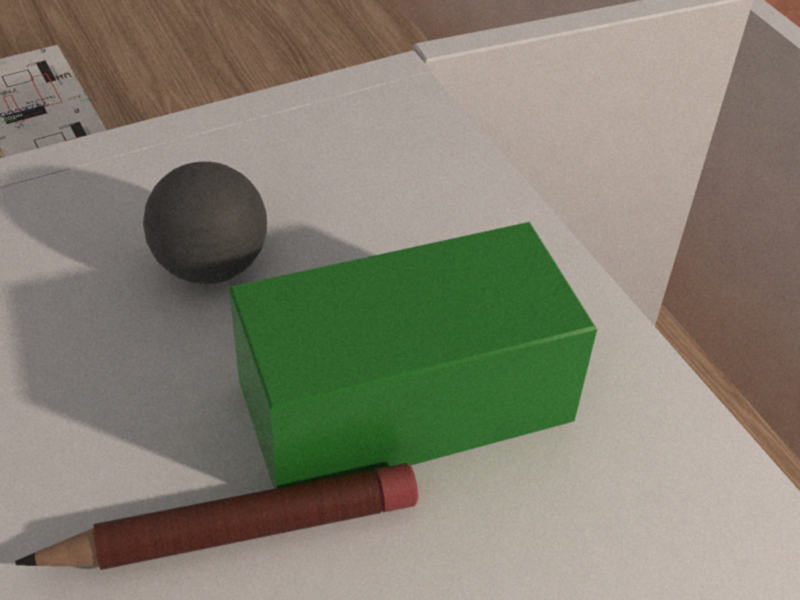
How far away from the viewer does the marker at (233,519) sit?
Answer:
296mm.
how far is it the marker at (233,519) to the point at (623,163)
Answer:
330mm.
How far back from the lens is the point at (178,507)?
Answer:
300mm.
